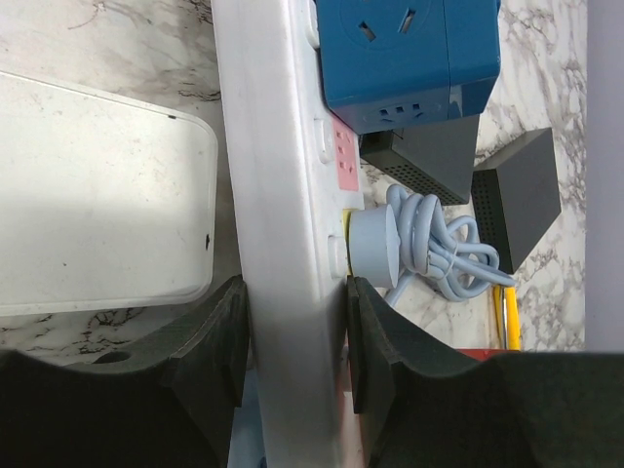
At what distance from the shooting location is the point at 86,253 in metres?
0.12

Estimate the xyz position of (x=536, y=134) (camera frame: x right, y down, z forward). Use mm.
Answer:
(234, -111, 399)

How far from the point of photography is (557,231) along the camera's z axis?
0.51 metres

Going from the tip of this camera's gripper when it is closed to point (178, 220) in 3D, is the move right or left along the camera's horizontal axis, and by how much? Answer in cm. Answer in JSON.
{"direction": "left", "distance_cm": 4.2}

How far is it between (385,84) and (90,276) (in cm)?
11.6

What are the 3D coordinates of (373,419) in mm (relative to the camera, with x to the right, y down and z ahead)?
(15, 45, 95)

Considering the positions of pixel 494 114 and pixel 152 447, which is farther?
pixel 494 114

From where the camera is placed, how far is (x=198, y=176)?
142 mm

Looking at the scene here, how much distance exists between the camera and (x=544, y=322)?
1.574 ft

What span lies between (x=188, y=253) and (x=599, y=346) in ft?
2.37

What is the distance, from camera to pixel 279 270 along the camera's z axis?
12.8 centimetres

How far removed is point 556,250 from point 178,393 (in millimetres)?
557

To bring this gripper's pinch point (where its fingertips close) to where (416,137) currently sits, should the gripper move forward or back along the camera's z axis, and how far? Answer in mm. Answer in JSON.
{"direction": "forward", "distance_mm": 85}

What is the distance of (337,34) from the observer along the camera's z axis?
0.443 feet

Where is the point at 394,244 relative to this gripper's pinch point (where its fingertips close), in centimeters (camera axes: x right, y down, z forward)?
(4.1, -1.7, 1.7)

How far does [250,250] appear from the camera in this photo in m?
0.13

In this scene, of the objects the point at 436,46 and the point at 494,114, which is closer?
the point at 436,46

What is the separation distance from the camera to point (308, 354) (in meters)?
0.13

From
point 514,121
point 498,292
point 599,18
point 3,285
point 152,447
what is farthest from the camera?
point 599,18

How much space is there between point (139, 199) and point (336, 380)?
0.09 m

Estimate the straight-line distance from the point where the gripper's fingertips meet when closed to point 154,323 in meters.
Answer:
0.06

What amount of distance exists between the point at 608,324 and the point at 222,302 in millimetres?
714

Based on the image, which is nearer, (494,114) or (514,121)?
(494,114)

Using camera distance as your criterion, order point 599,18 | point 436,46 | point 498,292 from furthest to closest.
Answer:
point 599,18 → point 498,292 → point 436,46

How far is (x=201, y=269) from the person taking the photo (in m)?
0.14

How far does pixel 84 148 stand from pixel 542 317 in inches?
20.46

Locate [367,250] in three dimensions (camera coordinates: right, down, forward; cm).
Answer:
(2.1, 0.4, 15.3)
